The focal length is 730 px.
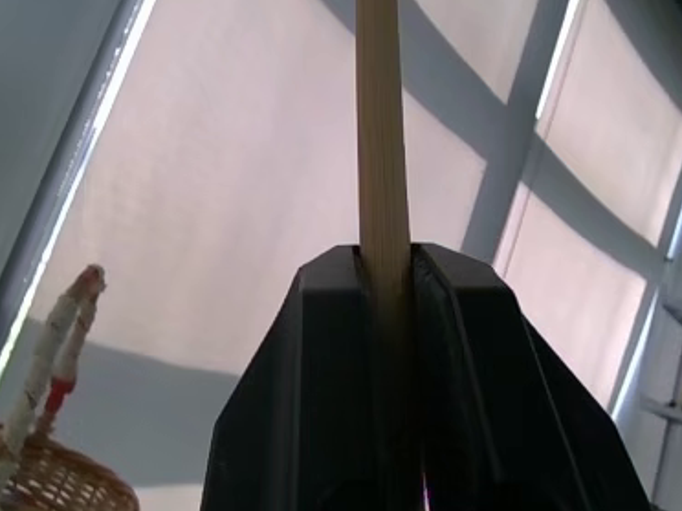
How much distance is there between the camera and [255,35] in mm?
1147

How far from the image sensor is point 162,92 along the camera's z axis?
1.044 meters

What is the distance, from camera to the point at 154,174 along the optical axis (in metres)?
1.066

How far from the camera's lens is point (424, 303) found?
86mm

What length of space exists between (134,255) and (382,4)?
1.018 m

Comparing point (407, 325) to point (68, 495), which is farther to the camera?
point (68, 495)

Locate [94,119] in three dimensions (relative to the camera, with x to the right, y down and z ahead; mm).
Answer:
(-339, -187, 977)

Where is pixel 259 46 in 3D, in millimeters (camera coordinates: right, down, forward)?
(-132, -341, 1158)

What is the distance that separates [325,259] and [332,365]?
0.024 meters

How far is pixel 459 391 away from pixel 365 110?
47mm

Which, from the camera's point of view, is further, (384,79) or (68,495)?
(68,495)

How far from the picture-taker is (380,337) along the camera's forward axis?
90mm

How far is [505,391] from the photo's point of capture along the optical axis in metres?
0.067

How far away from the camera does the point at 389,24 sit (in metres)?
0.103

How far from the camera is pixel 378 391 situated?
0.220 feet

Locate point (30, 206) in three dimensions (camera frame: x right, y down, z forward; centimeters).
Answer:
(-41.1, -6.6, 94.2)

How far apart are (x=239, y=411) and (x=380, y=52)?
57 millimetres

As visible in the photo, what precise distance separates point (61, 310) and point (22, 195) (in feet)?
1.764

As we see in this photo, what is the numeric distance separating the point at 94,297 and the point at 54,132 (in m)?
0.558

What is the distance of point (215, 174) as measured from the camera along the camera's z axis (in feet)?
3.760
